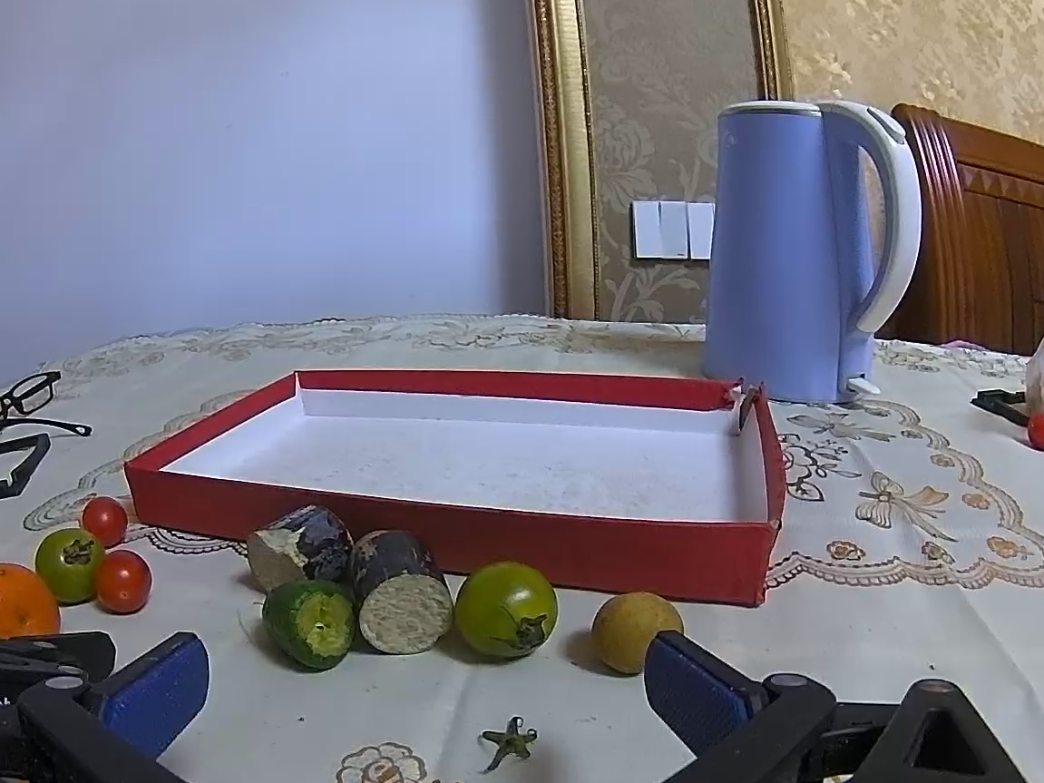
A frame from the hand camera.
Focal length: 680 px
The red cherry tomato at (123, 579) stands 0.02 metres high.
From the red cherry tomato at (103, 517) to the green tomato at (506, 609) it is 0.22 metres.
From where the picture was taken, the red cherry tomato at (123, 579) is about 0.26 metres away.
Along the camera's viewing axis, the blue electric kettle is 0.44 metres out.
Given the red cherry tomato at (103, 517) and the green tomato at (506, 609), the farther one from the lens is the red cherry tomato.
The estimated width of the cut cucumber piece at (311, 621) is 0.03 metres.
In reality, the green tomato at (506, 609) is 0.03 metres wide.
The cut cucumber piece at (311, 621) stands 0.03 metres high.
